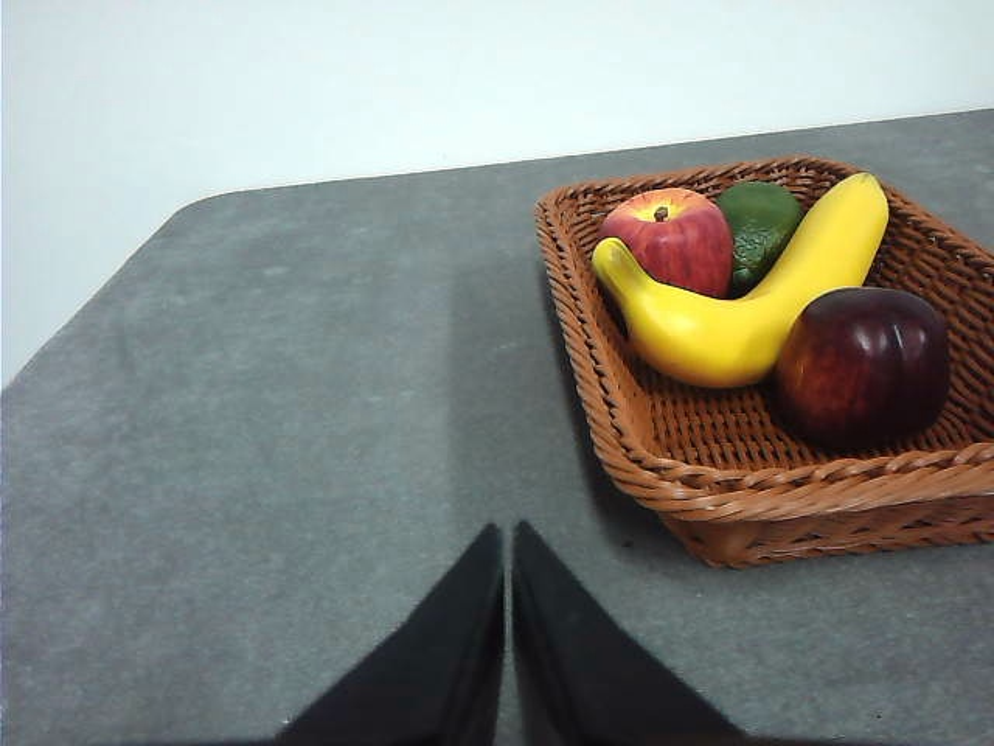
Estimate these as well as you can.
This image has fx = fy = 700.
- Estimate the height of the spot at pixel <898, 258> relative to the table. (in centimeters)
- around 4.2 centimetres
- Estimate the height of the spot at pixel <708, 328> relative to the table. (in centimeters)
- around 5.3 centimetres
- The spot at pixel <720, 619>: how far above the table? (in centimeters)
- around 0.0 centimetres
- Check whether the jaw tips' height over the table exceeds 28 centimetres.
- no
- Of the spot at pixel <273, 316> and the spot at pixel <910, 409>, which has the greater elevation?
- the spot at pixel <910, 409>
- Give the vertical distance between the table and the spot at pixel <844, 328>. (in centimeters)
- around 6.5 centimetres
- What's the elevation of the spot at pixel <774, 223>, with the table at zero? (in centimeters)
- around 5.5 centimetres
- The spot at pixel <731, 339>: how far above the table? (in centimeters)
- around 4.7 centimetres
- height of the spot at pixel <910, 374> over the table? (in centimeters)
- around 5.2 centimetres
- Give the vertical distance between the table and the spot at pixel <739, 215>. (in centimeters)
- around 6.0 centimetres
